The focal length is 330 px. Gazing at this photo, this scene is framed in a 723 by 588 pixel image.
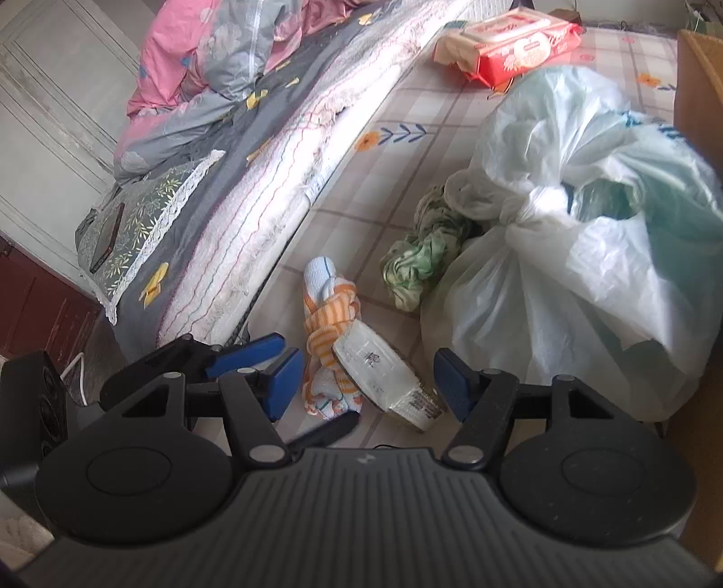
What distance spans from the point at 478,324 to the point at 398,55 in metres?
0.461

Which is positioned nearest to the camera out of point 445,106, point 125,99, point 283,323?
point 283,323

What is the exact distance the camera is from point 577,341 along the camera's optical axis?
13.6 centimetres

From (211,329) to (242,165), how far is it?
0.251 metres

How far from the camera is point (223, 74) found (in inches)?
28.12

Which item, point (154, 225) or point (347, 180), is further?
point (154, 225)

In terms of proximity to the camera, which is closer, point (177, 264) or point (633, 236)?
point (633, 236)

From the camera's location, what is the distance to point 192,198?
488mm

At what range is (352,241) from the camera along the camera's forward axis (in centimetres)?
33.7

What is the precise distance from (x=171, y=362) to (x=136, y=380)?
0.029m

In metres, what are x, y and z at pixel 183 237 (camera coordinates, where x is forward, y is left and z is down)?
(0.370, 0.227, -0.047)

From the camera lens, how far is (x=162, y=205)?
488mm

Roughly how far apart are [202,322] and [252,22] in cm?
74.4

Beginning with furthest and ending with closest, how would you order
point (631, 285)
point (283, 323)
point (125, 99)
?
point (125, 99) → point (283, 323) → point (631, 285)

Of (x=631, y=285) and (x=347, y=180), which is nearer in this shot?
(x=631, y=285)

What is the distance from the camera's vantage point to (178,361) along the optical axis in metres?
0.202

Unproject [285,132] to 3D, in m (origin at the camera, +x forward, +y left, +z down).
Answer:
(0.374, 0.100, -0.173)

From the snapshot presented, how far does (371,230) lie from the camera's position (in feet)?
1.091

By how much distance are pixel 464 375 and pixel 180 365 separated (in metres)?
0.192

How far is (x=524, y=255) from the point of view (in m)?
0.153

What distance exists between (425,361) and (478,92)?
0.337m

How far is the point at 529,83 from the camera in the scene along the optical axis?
0.176 m

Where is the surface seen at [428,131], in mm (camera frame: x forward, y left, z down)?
(372, -71, -171)
